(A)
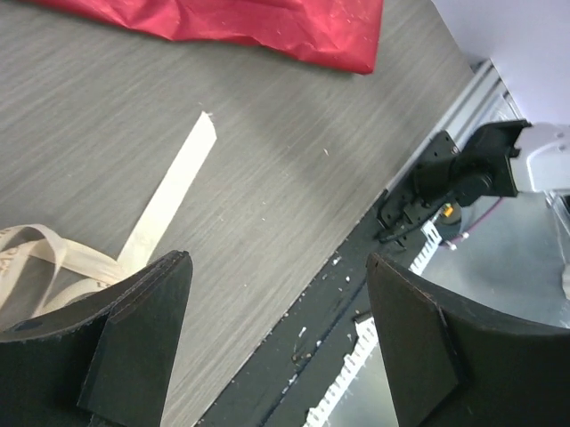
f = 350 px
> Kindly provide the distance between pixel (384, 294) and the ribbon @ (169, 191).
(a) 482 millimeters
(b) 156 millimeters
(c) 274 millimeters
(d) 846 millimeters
c
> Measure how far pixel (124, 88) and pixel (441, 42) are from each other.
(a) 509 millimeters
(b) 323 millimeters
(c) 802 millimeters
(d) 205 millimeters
a
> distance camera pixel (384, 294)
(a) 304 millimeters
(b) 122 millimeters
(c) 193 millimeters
b
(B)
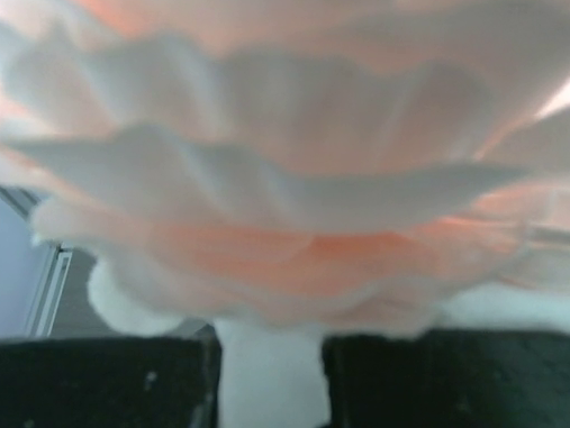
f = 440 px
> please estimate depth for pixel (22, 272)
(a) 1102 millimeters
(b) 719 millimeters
b
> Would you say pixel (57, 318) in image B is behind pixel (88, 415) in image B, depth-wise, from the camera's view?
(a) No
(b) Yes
b
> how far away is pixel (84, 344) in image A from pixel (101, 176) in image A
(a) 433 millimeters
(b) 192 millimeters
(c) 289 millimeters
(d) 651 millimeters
c
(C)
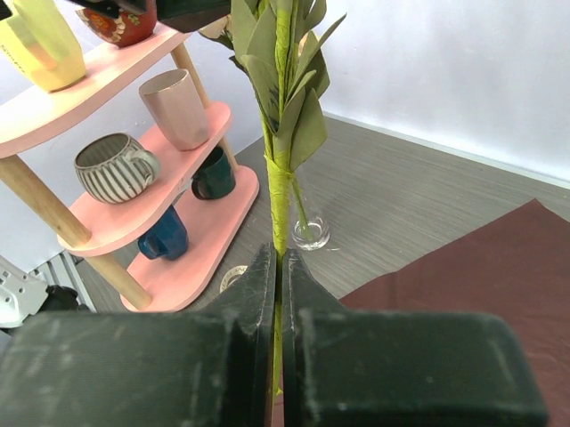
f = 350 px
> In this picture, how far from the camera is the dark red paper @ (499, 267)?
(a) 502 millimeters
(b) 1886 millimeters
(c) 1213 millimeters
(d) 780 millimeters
a
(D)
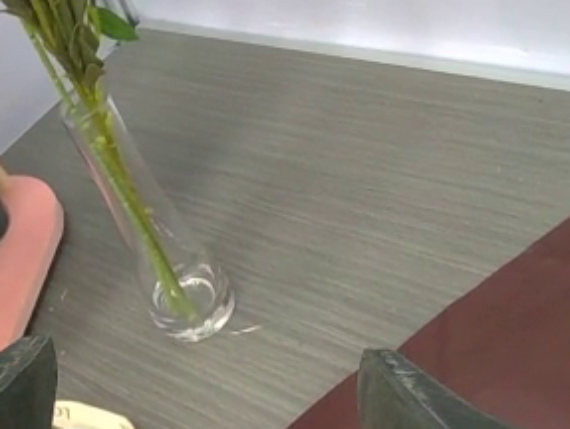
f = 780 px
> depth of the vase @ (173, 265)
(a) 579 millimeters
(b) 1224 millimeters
a
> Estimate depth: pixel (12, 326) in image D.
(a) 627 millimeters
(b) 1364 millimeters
a
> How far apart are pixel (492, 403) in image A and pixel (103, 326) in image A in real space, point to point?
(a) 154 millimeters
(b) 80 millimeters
b
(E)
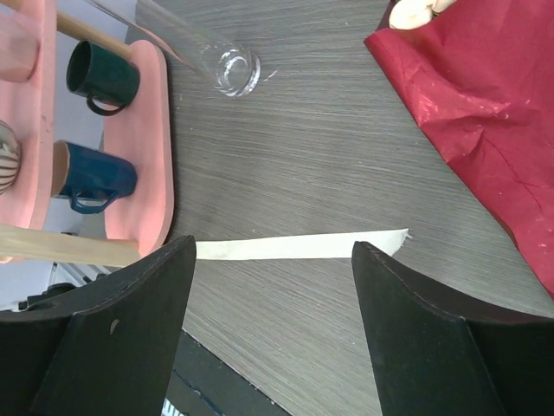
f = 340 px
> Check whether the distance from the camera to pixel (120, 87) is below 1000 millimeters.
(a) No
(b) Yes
b
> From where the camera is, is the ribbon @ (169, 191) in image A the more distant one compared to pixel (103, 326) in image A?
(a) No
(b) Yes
b
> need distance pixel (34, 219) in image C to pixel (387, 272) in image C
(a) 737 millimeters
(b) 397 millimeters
a
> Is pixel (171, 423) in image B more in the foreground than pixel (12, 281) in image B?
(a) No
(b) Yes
b
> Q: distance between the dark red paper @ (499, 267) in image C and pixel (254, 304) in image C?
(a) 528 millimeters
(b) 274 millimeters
a
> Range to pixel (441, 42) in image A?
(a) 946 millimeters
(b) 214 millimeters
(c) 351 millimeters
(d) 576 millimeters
d
